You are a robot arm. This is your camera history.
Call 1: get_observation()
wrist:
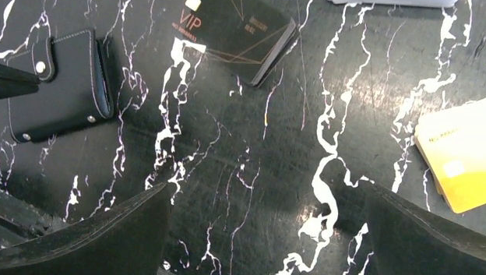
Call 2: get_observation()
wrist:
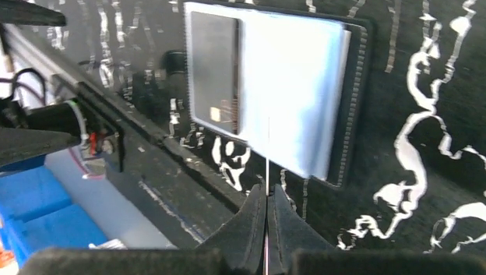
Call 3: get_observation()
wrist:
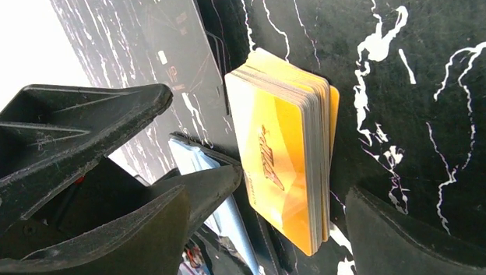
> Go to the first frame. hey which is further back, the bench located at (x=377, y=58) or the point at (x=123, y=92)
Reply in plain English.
That would be the point at (x=123, y=92).
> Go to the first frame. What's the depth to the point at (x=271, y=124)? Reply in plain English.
Its depth is about 25.5 centimeters.
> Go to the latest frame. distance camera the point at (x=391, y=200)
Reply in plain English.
Maybe 12.8 centimeters.
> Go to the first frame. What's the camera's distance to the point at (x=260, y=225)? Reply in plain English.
The depth is 25.6 centimeters.
